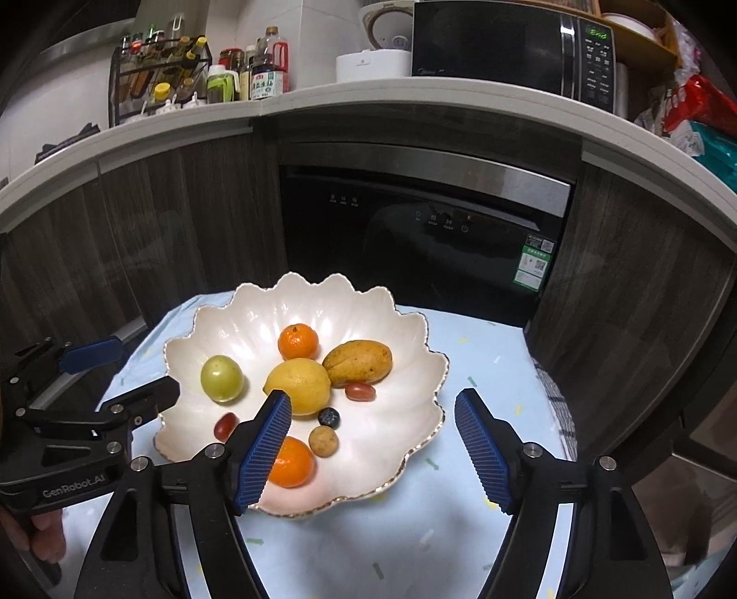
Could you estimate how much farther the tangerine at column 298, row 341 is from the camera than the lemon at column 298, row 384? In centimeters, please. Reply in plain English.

Around 6.3 centimeters, I think.

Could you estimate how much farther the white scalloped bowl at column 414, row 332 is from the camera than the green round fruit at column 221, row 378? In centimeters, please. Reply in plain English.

Around 4.8 centimeters, I think.

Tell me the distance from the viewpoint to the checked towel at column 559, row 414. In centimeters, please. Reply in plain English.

About 26.4 centimeters.

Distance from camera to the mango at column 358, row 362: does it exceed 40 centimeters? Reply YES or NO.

NO

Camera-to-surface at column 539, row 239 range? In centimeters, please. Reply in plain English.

Roughly 35.0 centimeters from the viewpoint.

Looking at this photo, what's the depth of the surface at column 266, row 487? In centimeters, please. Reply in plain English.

Its depth is about 19.4 centimeters.

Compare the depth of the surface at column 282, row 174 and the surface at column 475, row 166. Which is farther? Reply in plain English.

The more distant is the surface at column 282, row 174.

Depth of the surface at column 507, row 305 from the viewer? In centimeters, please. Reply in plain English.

Approximately 43.7 centimeters.

